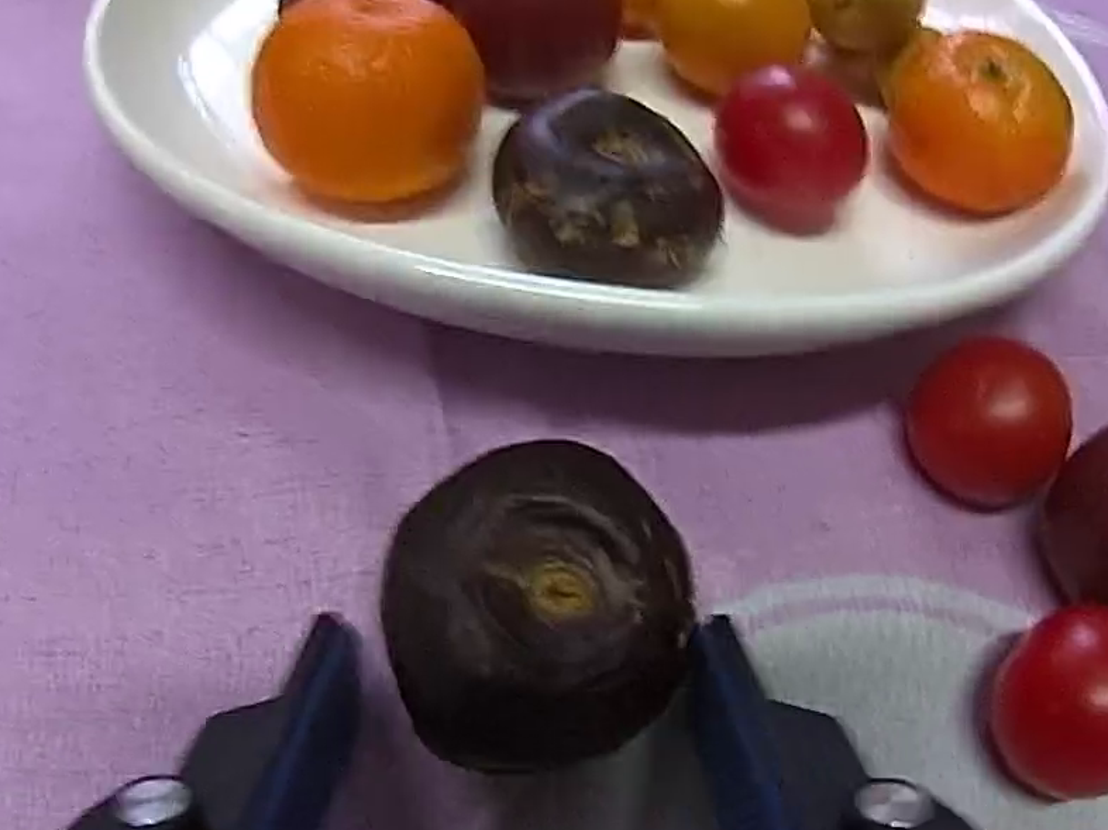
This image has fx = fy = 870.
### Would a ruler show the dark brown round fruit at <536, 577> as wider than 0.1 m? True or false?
false

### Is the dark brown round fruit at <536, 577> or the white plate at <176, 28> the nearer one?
dark brown round fruit

